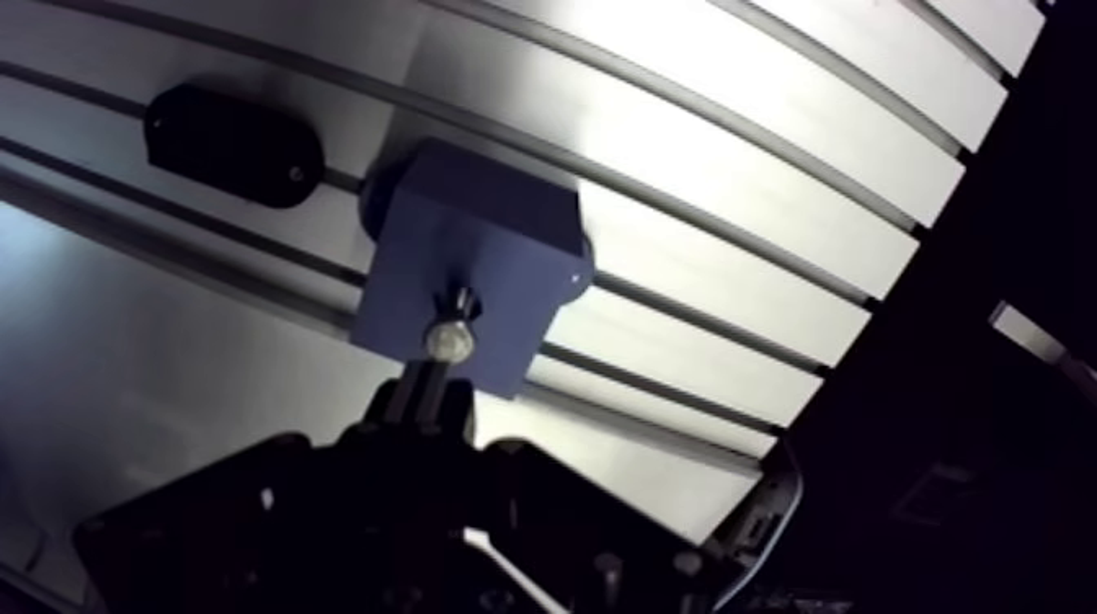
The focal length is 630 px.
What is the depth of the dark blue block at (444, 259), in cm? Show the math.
Physical size ≈ 7.4 cm
Edges: (380, 236), (562, 302)
Apparent size = √((562 - 380)² + (302 - 236)²) = 194 px
Depth = focal length × physical size / apparent size = 630 × 7.4 / 194 = 24.0 cm
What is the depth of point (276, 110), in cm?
27.1
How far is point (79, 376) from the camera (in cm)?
35.0
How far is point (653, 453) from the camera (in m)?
0.364
